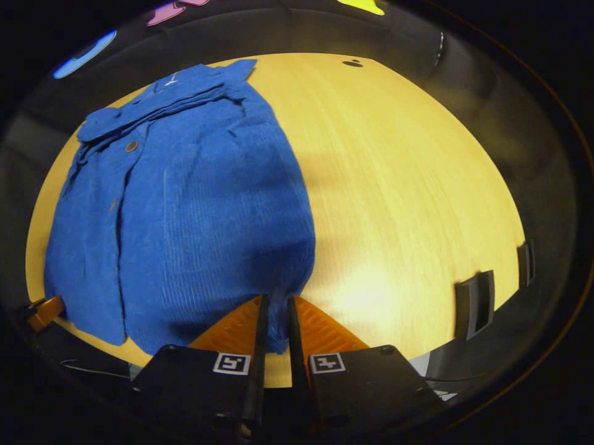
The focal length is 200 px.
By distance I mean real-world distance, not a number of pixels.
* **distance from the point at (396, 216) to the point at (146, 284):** 22.6 centimetres
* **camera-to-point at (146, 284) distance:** 11.9 centimetres
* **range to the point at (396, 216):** 16.7 centimetres
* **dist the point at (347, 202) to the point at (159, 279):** 17.3 centimetres
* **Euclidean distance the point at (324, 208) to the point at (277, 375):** 15.9 centimetres
